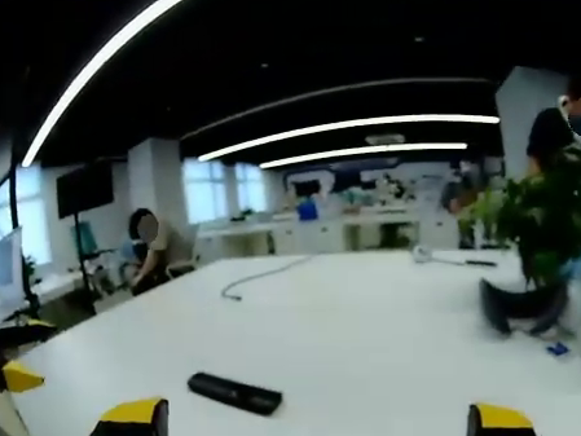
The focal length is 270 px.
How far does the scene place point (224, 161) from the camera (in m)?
5.251

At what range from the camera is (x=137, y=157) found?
3.736 meters

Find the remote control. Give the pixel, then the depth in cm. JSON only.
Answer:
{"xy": [234, 392], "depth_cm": 29.9}

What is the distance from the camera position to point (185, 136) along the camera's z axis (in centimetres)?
426.7

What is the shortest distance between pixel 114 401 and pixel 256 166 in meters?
5.301

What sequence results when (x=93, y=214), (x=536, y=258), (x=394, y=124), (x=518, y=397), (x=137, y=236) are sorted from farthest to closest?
(x=394, y=124)
(x=93, y=214)
(x=137, y=236)
(x=536, y=258)
(x=518, y=397)

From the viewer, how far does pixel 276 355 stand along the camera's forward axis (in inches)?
16.15

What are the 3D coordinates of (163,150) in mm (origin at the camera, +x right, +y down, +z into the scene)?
(-1973, -1123, 3890)

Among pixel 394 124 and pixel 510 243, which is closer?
pixel 510 243

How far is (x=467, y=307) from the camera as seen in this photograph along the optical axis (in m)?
0.460

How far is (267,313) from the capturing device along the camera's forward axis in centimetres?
59.9

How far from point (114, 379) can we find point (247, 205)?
4875 millimetres

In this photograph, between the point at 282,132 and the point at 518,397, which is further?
the point at 282,132

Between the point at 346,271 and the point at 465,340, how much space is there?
534 millimetres

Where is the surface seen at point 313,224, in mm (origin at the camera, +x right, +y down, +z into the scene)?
(245, 68, 2884)

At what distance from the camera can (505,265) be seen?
2.209 ft

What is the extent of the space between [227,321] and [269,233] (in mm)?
2861

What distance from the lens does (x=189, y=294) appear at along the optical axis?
843mm
